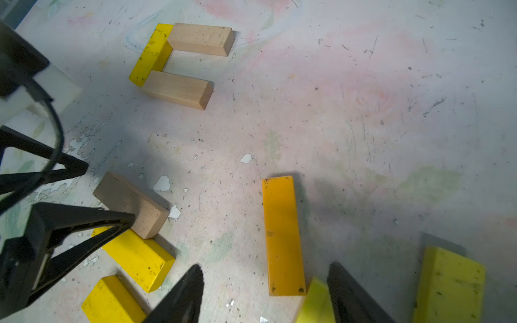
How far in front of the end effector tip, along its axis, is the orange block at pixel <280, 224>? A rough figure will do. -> ~58 mm
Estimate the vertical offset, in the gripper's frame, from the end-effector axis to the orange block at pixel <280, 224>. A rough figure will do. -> 24 mm down
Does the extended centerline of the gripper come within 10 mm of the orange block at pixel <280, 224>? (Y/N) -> N
